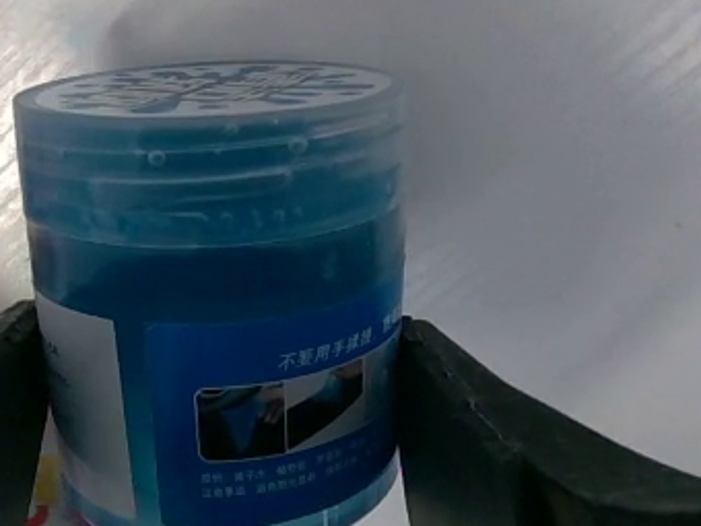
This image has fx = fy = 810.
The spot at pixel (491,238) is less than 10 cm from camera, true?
no
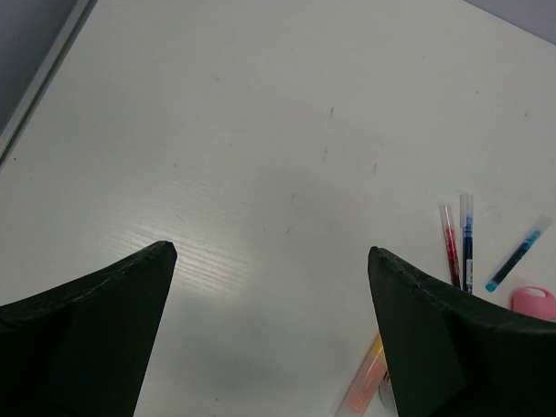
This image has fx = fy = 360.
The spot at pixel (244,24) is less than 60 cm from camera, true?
yes
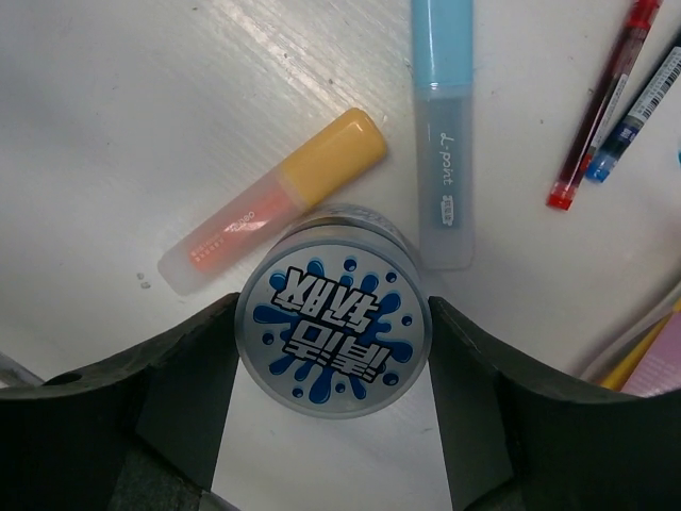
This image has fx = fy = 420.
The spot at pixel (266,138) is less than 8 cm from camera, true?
no
